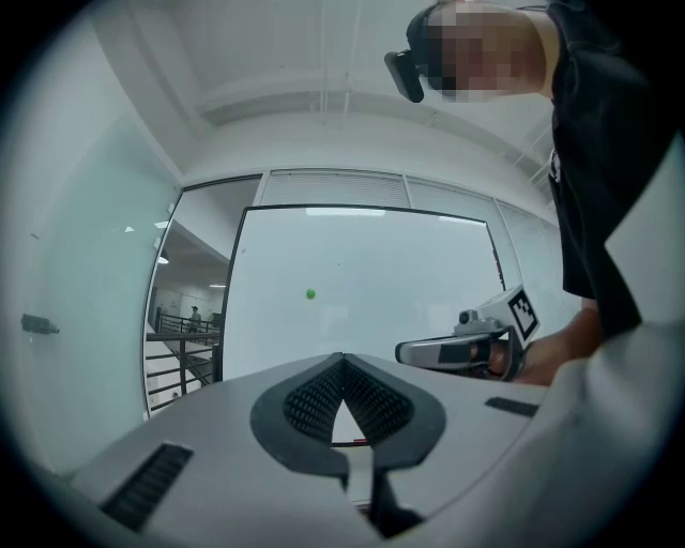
farther item, point (405, 127) vs point (444, 345) = point (405, 127)
farther item, point (455, 271) vs point (311, 189) = point (311, 189)
farther item, point (222, 199) vs point (243, 314) = point (222, 199)
